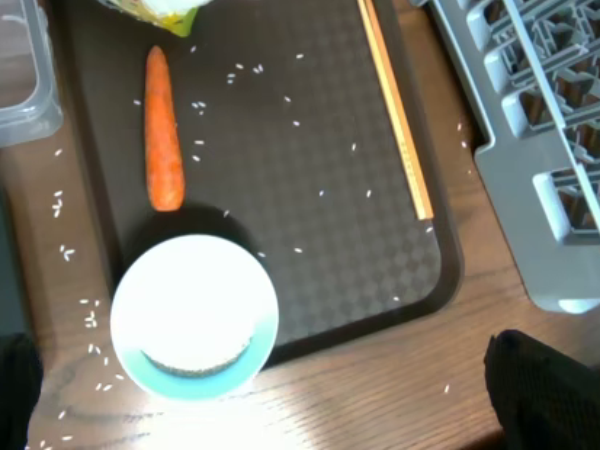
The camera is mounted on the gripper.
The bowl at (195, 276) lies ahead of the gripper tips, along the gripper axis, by 22.5 centimetres.
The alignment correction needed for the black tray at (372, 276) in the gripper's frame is 9.5 centimetres right and 18.0 centimetres down.
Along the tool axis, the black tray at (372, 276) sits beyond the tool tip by 27.0 centimetres.
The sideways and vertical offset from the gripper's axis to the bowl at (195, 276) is 5.3 centimetres left and 14.7 centimetres down.
